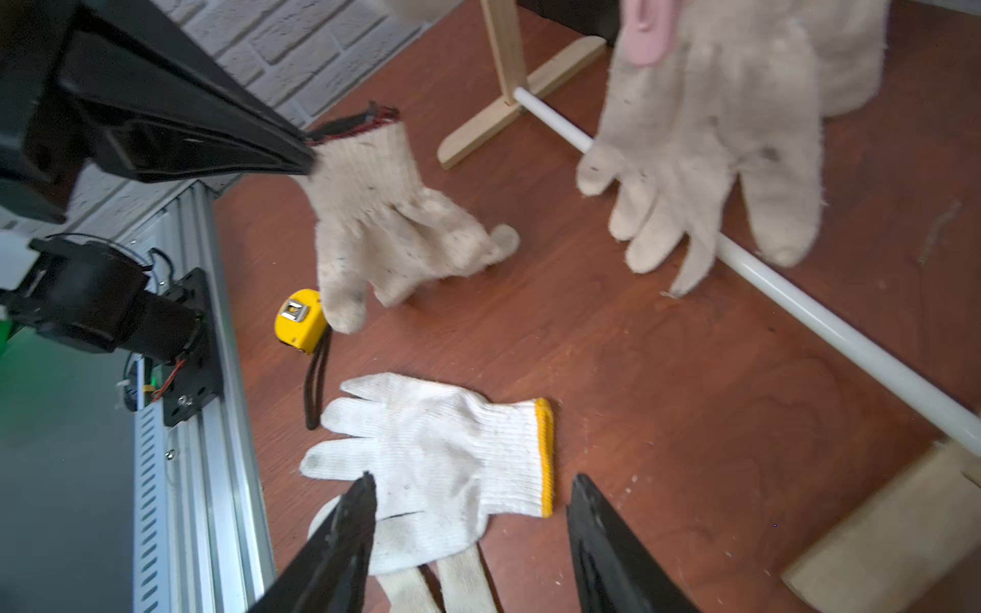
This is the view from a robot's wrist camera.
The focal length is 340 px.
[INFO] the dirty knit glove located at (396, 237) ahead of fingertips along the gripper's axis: 16.4 cm
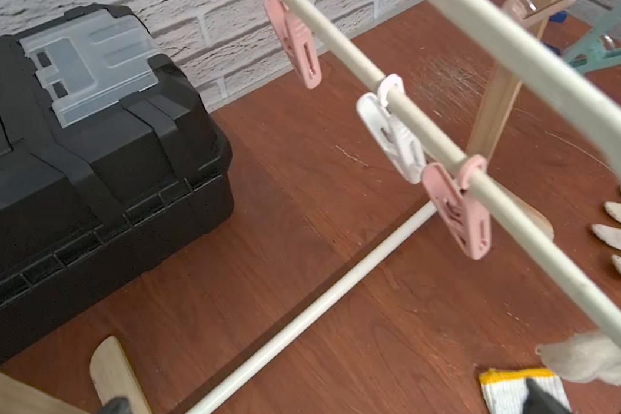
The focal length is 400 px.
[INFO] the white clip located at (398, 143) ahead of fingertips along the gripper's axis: 9.7 cm
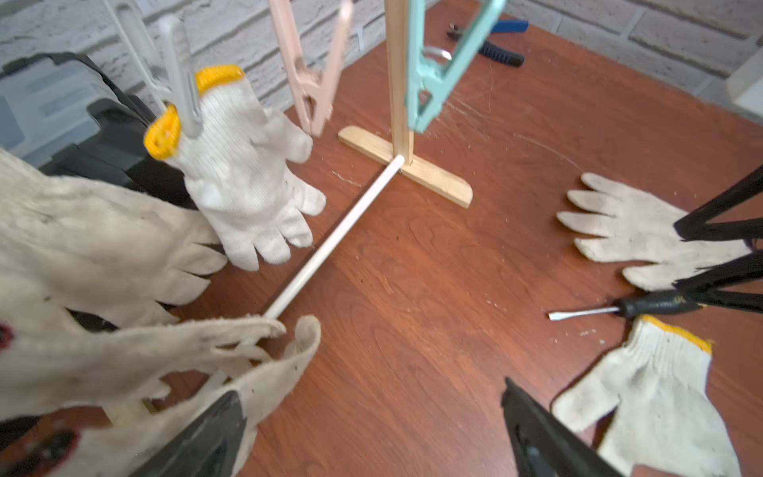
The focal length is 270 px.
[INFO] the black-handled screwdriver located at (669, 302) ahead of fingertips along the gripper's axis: 16.8 cm
